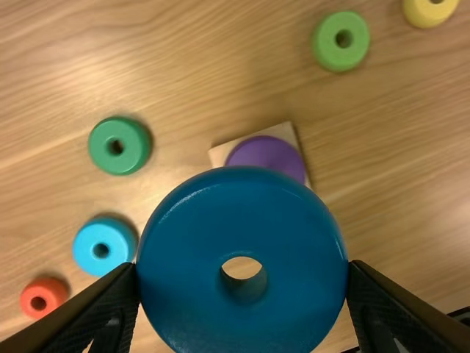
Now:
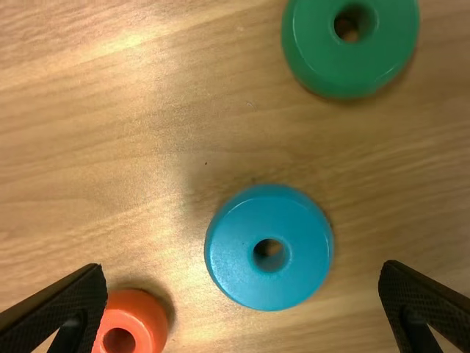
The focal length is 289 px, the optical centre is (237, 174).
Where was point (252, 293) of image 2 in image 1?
[97, 268]
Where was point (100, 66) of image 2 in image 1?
[10, 170]
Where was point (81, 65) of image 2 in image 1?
[0, 171]
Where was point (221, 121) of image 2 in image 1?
[74, 190]
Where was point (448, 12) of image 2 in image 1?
[167, 130]
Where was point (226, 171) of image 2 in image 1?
[82, 213]
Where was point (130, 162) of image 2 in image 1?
[34, 214]
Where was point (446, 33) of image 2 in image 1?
[168, 139]
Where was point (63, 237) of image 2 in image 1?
[5, 256]
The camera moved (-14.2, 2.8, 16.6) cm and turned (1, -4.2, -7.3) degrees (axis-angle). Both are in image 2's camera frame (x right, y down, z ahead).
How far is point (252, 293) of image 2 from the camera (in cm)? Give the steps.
In image 1: (97, 268)
Lens distortion: small
With the camera's turn undone = (97, 268) rotated by (-1, 4.2, 7.3) degrees = (111, 254)
Disparity in x = 111 − 252 = -141 px
Pixels from centre = 111 − 237 = -126 px
Depth = (focal length × move right − pixels from centre × move ahead) / disparity = (289 × (-14.2) − (-126) × 16.6) / (-141) = (-4103.8 − (-2091.6)) / (-141) = -2012.2 / (-141) = 14.3 cm
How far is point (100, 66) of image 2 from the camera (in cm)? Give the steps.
In image 1: (10, 170)
Lens distortion: small
With the camera's turn undone = (10, 170) rotated by (-1, 4.2, 7.3) degrees = (44, 149)
Disparity in y = 149 − 66 = 83 px
Pixels from centre = 149 − 174 = -25 px
Depth = (focal length × move down − pixels from centre × move ahead) / disparity = (289 × 2.8 − (-25) × 16.6) / 83 = (809.2 − (-415)) / 83 = 1224.2 / 83 = 14.7 cm
